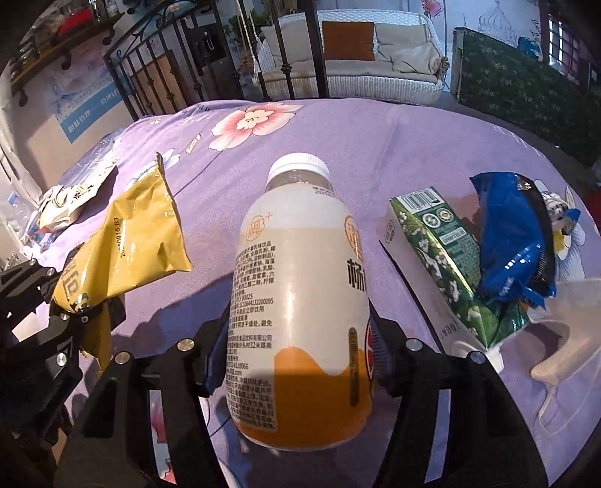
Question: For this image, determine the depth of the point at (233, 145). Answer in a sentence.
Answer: The image puts the point at (233, 145) at a depth of 29.4 cm.

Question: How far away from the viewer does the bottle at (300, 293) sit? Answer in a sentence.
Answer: Judging by eye, the bottle at (300, 293) is 7.5 cm from the camera.

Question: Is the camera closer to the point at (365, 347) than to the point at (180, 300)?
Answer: yes

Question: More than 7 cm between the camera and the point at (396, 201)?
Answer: yes

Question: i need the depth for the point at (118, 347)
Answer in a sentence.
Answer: The scene depth at the point at (118, 347) is 15.3 cm.

